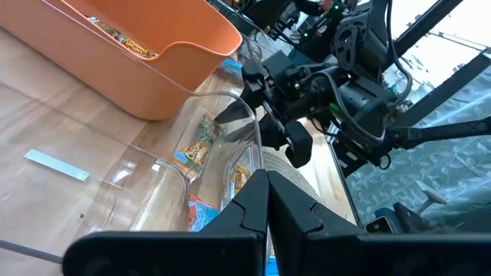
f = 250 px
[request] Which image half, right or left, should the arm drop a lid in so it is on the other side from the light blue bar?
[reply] Right.
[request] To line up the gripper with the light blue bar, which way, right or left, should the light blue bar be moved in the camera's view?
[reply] Right.
